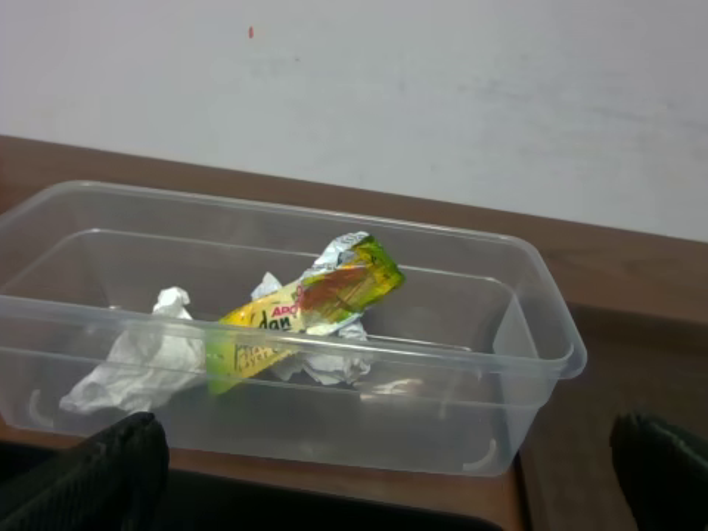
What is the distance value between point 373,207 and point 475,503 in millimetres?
381

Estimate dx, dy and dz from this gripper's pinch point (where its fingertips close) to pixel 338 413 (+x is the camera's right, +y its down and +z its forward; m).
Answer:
(-0.013, 0.042, 0.151)

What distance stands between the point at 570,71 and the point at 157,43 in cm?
47.4

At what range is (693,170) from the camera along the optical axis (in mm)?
557

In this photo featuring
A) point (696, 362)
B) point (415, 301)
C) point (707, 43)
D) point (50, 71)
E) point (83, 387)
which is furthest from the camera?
point (50, 71)

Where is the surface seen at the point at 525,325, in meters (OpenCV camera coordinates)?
(0.109, 0.038, 0.295)

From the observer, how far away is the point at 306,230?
1.078ft

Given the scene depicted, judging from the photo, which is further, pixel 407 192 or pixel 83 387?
pixel 407 192

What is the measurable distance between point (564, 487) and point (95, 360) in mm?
263

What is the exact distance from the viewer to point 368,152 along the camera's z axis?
0.599m

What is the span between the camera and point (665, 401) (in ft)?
1.106

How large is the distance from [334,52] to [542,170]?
0.941 feet

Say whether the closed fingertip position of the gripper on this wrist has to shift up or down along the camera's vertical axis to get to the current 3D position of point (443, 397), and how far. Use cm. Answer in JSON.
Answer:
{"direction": "down", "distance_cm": 3.1}

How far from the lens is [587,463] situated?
0.285m

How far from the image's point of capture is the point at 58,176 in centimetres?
56.6

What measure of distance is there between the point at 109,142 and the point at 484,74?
0.476m

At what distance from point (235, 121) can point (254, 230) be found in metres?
0.320

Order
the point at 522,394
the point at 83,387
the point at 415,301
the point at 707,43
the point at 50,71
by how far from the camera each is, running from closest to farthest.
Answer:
the point at 522,394 < the point at 83,387 < the point at 415,301 < the point at 707,43 < the point at 50,71

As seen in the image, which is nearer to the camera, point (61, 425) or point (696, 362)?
point (61, 425)

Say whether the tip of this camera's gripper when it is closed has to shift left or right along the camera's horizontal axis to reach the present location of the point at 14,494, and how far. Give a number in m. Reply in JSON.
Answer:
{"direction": "left", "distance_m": 0.050}

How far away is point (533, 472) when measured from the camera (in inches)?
10.89

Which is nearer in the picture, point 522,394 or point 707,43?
point 522,394

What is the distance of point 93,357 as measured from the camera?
238mm

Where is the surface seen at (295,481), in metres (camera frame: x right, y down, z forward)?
(-0.031, 0.118, 0.263)

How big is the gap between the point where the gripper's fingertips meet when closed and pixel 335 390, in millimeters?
144

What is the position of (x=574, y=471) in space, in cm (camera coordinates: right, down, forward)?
(13.4, 12.5, 28.0)

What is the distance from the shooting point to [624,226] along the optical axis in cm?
60.5
